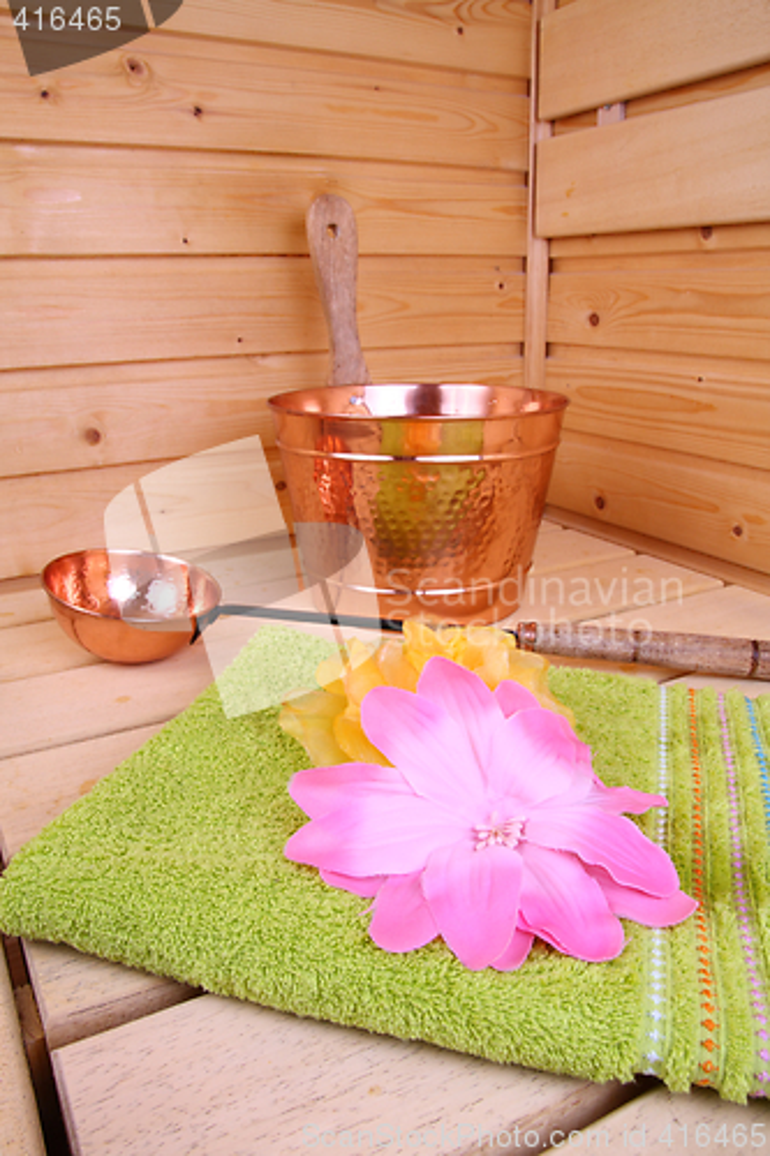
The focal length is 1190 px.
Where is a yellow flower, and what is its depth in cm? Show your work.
Position in the image: (403, 671)
Edges: (280, 720), (539, 655)
Apparent span = sqrt((539 - 280)**2 + (720 - 655)**2) = 267 px
Real span ~ 16.1 cm
Depth = focal length * real span / apparent span = 1190 * 16.1 / 267 = 71.8 cm
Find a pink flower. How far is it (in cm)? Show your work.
Position in the image: (484, 828)
Edges: (299, 773), (692, 907)
Apparent span = sqrt((692 - 299)**2 + (907 - 773)**2) = 415 px
Real span ~ 22.6 cm
Depth = focal length * real span / apparent span = 1190 * 22.6 / 415 = 64.8 cm
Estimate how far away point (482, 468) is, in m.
0.92
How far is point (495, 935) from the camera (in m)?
0.60
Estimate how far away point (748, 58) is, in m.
1.01
